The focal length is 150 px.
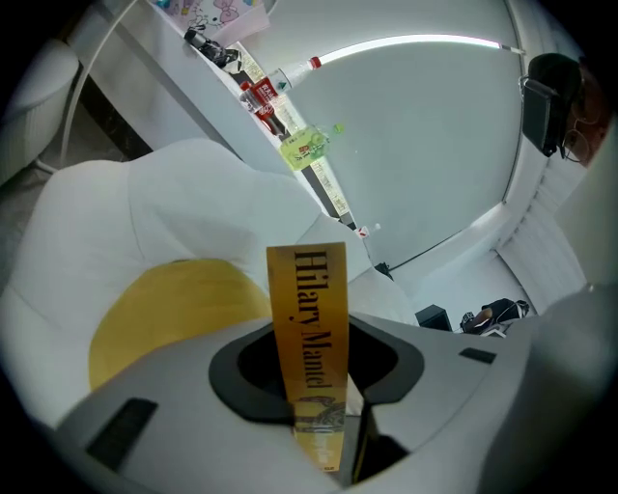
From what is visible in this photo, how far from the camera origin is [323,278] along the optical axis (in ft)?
0.234

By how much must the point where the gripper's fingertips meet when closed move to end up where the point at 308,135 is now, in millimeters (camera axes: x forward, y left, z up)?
(216, 14, 339)

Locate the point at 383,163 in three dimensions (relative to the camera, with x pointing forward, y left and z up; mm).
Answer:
(567, -328, 370)

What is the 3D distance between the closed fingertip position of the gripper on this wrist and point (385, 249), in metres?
1.070

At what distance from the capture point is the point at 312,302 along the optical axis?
0.236 feet

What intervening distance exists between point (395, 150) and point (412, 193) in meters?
0.290

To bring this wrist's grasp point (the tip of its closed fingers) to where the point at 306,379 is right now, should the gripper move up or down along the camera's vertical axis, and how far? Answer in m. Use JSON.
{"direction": "down", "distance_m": 0.029}

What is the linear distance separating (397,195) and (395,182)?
8.2 cm

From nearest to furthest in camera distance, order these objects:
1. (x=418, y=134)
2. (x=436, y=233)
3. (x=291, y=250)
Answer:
(x=291, y=250) < (x=418, y=134) < (x=436, y=233)

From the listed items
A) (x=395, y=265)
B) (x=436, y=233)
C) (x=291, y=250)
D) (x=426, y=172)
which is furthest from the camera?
(x=395, y=265)

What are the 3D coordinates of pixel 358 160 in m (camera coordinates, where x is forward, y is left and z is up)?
(0.553, -0.203, 0.361)

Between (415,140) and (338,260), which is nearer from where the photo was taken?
(338,260)

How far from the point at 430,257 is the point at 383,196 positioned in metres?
1.045

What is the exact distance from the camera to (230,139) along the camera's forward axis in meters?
0.297

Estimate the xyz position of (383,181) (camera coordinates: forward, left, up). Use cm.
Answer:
(63.5, -35.4, 31.0)

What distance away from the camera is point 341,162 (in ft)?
1.829

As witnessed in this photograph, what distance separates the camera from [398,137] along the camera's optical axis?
48.3 cm

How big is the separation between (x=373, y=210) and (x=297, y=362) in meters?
0.808

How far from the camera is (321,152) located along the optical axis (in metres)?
0.358

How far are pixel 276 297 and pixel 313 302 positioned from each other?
0.019m

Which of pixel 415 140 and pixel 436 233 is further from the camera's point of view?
pixel 436 233

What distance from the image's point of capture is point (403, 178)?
62.5 cm

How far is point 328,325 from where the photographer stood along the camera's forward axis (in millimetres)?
73

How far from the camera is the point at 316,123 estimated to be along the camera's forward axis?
44.2 cm

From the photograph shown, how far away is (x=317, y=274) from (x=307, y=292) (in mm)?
11

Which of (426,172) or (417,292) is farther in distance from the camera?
(417,292)

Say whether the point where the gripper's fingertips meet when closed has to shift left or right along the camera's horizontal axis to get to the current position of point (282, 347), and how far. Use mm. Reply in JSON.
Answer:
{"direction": "left", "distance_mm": 24}
